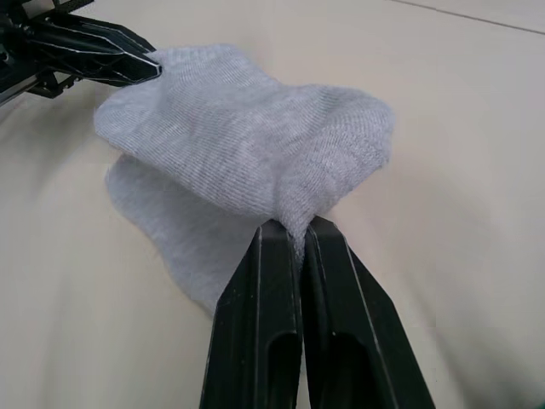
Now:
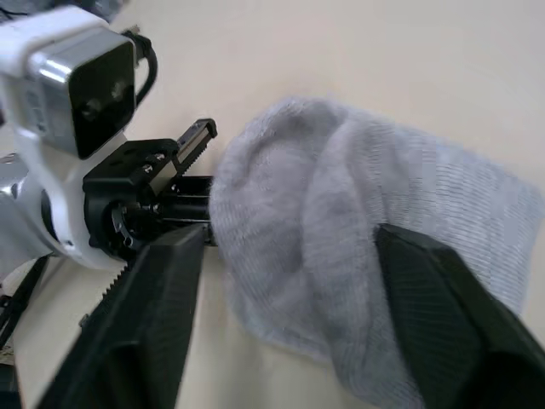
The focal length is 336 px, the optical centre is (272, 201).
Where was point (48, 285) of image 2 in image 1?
out of view
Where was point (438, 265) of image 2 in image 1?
on the gripper
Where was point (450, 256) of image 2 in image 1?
on the gripper
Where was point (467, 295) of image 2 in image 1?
on the gripper
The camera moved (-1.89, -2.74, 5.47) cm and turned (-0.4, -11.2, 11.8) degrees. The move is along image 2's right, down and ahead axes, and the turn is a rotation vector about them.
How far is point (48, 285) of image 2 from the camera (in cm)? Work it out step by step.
Match in image 1: out of view, so can't triangulate
Depth by eye ≈ 25.3 cm
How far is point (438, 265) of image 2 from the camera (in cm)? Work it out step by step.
Match in image 1: it moves with the camera, so can't triangulate
Depth by eye ≈ 7.0 cm
